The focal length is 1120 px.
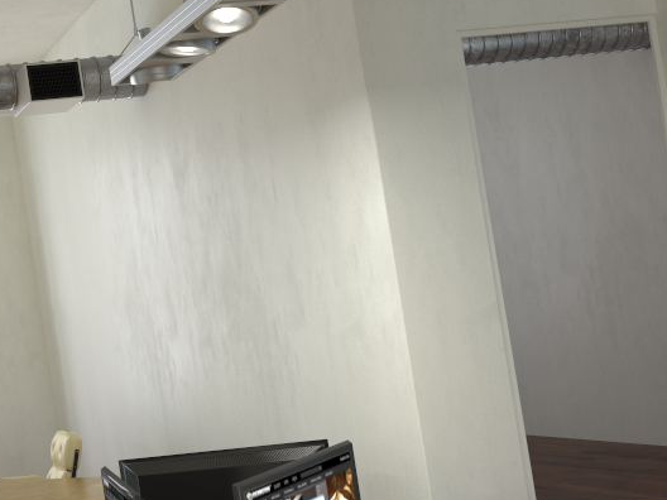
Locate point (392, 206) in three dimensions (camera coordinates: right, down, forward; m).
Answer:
(0.27, -0.21, 5.75)

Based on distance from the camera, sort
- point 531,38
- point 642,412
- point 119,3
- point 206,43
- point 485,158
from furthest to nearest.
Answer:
1. point 485,158
2. point 642,412
3. point 531,38
4. point 119,3
5. point 206,43

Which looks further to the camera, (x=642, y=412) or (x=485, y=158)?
(x=485, y=158)

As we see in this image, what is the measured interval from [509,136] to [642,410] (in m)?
3.04

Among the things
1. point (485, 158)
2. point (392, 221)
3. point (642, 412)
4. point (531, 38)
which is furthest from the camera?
point (485, 158)

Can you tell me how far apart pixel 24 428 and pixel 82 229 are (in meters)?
2.74

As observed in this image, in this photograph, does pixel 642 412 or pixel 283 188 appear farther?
pixel 642 412

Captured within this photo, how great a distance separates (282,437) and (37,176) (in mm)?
5335

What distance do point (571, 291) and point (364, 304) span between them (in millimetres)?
6244

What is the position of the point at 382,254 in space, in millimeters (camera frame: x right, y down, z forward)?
(226, 24, 5805)

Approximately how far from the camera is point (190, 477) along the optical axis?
165 inches

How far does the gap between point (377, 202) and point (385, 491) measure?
4.96 ft

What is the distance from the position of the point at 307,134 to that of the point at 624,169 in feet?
18.1

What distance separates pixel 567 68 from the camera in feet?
38.0

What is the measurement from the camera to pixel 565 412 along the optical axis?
12154 mm

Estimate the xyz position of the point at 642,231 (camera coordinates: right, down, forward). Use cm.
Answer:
(265, -15, 1103)

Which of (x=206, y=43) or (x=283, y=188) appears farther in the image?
(x=283, y=188)

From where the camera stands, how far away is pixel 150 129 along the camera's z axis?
27.2 ft

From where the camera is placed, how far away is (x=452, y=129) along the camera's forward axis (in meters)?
5.96

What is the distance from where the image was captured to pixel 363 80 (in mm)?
5771

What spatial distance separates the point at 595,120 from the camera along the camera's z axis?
11.4 metres

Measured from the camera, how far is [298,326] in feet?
21.8

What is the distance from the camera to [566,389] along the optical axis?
12.1 m
